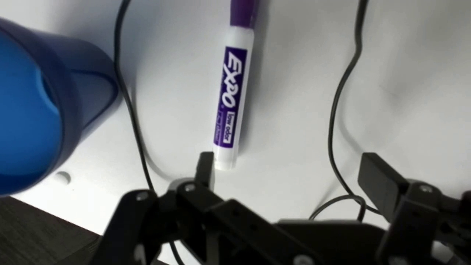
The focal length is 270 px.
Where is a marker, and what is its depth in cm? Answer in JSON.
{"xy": [232, 92], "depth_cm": 17.3}
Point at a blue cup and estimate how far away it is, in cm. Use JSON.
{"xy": [69, 92], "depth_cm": 11.7}
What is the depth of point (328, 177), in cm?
21.0
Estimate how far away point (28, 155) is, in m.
0.141
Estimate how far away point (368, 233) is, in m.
0.091
